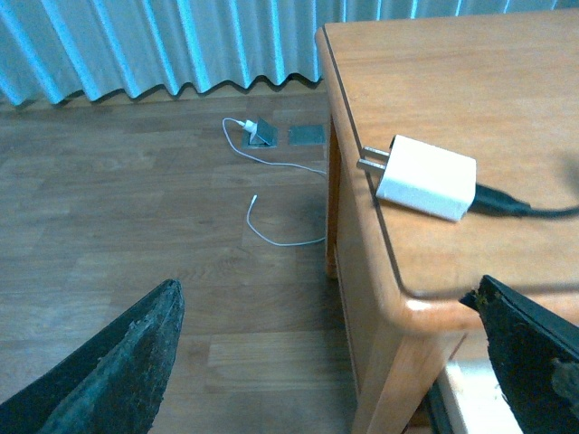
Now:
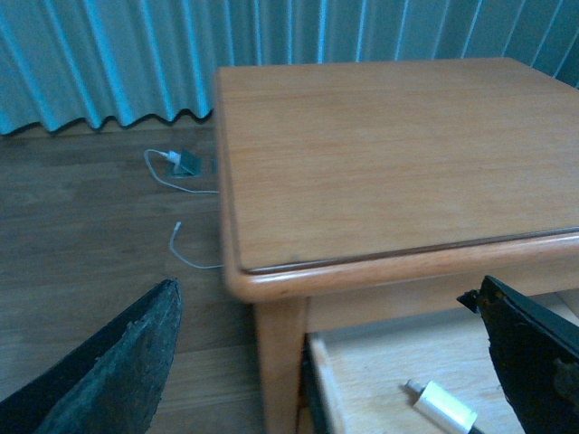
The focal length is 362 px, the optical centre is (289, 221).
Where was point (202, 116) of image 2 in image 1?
[278, 82]
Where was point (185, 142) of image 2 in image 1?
[261, 110]
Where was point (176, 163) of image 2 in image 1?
[253, 132]
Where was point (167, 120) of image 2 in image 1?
[243, 87]
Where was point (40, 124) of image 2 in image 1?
[123, 91]
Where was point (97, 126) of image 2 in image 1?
[175, 92]
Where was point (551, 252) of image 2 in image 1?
out of view
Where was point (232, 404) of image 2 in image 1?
[311, 393]
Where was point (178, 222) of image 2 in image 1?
[254, 195]
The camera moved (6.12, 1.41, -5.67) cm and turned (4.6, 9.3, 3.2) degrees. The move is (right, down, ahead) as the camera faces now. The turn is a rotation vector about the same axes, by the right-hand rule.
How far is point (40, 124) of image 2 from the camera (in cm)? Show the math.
Match in image 1: (123, 91)
Lens distortion: small
Without the rotation = (123, 91) rotated by (-4.6, -9.3, -3.2) degrees = (44, 124)
Disparity in x = 44 − 40 = 4 px, too small to triangulate
Depth ≈ 141.0 cm
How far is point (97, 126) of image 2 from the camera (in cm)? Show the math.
Match in image 1: (175, 92)
Lens distortion: small
Without the rotation = (175, 92) rotated by (-4.6, -9.3, -3.2) degrees = (103, 125)
Disparity in x = 103 − 97 = 6 px, too small to triangulate
Depth ≈ 141.4 cm
